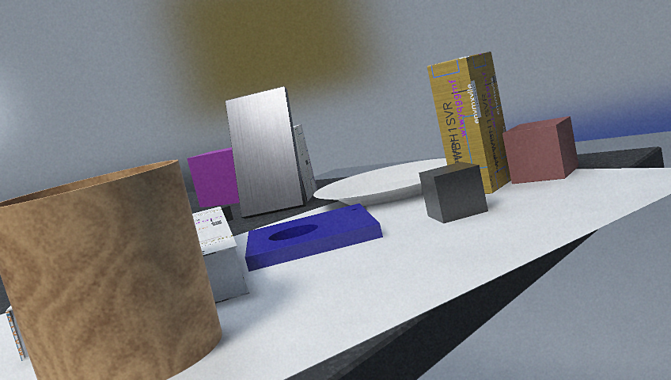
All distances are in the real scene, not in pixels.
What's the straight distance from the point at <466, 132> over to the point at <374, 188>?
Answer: 178 mm.
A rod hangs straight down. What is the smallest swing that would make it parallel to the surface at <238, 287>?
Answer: 0 degrees.
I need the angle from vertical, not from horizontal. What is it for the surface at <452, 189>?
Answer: 0 degrees.
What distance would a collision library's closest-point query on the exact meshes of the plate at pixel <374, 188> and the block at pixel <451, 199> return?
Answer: 65 mm.
